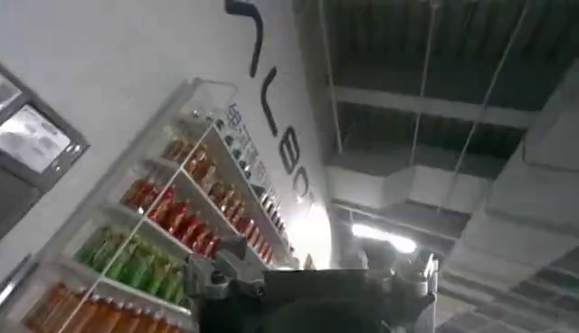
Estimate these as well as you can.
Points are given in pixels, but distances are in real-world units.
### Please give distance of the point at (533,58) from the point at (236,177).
Roughly 3.44 m

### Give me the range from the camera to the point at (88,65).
Roughly 1.41 m

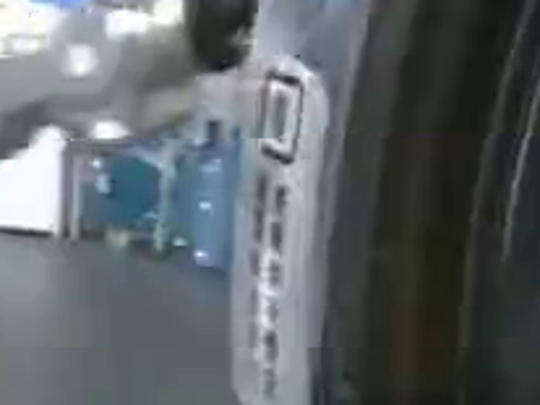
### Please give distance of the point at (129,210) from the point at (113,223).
Roughly 0.06 m

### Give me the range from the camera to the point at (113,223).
Roughly 2.59 m

